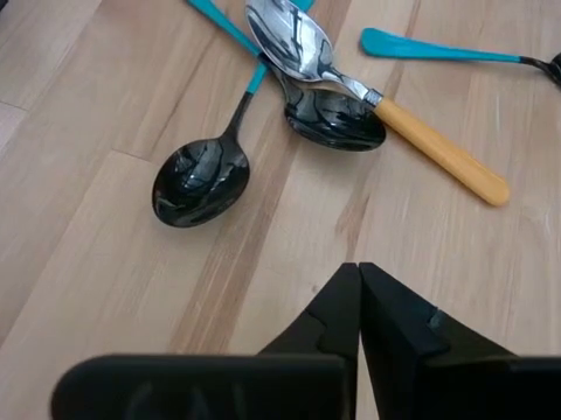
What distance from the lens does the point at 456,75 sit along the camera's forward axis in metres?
0.24

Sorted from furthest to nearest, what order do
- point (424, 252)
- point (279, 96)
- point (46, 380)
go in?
1. point (279, 96)
2. point (424, 252)
3. point (46, 380)

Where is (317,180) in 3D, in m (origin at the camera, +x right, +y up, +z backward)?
(0.021, 0.017, -0.212)

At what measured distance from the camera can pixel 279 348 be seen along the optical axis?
60mm

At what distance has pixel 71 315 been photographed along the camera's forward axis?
183 mm

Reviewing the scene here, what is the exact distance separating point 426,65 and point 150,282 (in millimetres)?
212

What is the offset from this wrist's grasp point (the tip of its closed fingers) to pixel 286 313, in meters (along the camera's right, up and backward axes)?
(-0.018, -0.032, -0.081)

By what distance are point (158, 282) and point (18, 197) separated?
8.1 cm

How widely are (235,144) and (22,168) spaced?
106 mm

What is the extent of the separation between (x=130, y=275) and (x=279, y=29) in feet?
0.51

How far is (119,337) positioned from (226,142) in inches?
4.26

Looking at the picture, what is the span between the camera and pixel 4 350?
177 millimetres

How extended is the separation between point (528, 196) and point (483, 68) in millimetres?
94

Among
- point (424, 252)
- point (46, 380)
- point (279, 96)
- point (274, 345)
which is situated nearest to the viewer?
point (274, 345)

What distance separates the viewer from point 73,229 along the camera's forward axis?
0.640 feet

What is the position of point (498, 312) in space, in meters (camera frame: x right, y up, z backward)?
(0.119, -0.056, -0.195)

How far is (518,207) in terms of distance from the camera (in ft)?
0.71

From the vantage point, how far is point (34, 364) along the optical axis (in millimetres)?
176

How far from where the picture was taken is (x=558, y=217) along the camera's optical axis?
0.21m

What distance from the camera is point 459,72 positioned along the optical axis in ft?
0.79

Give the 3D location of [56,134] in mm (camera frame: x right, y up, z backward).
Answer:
(-116, 39, -210)

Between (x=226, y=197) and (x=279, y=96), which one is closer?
(x=226, y=197)

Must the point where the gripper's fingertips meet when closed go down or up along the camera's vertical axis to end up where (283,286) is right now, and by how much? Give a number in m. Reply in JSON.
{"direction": "down", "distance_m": 0.020}

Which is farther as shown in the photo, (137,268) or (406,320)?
(137,268)

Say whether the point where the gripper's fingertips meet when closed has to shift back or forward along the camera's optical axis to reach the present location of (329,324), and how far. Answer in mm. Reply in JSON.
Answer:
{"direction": "back", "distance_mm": 40}

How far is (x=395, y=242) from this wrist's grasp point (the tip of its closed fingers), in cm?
10.5
